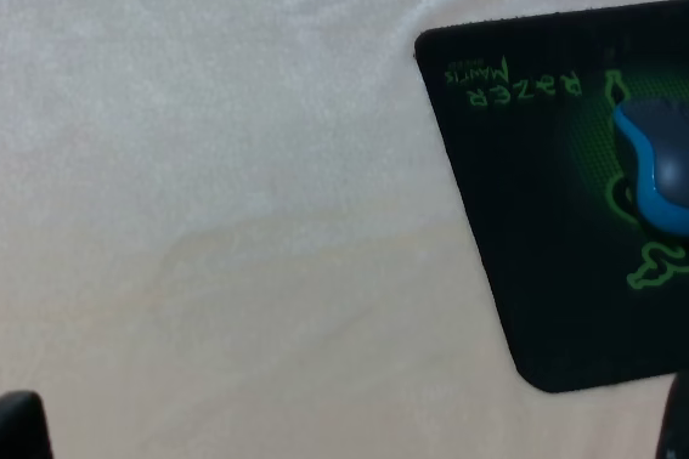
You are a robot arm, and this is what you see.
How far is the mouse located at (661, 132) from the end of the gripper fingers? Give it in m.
It's 0.339 meters.
